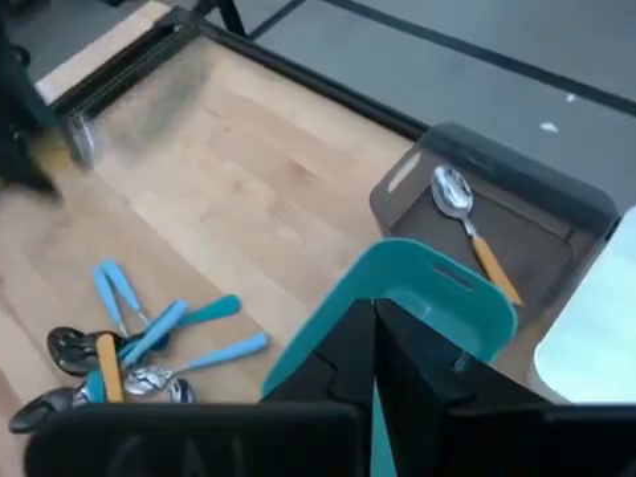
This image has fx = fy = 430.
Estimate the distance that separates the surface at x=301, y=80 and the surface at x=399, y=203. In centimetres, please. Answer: 28.2 centimetres
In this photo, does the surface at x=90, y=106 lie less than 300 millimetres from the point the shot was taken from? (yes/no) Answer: no
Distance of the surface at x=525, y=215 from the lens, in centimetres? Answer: 47.0 centimetres
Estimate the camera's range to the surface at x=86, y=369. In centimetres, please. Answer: 46.7 centimetres
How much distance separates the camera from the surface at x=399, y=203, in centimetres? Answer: 48.1 centimetres
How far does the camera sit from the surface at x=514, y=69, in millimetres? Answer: 1746 millimetres
